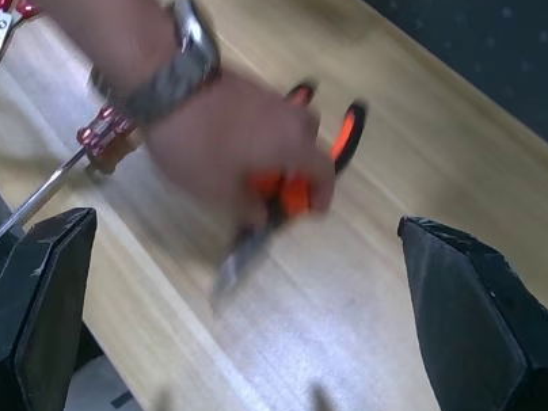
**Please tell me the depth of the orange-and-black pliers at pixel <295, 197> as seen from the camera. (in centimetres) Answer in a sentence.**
The distance from the camera to the orange-and-black pliers at pixel <295, 197> is 29.8 centimetres.

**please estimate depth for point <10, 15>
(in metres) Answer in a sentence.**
In this image, the depth of point <10, 15> is roughly 0.397 metres.

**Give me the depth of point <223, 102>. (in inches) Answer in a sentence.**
The estimated depth of point <223, 102> from the camera is 10.0 inches.

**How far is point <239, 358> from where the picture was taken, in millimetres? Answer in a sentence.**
The camera is separated from point <239, 358> by 295 millimetres.

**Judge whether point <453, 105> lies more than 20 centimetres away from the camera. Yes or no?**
Yes

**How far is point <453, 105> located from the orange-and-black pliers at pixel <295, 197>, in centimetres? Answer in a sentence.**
distance from point <453, 105> to the orange-and-black pliers at pixel <295, 197> is roughly 13.7 centimetres

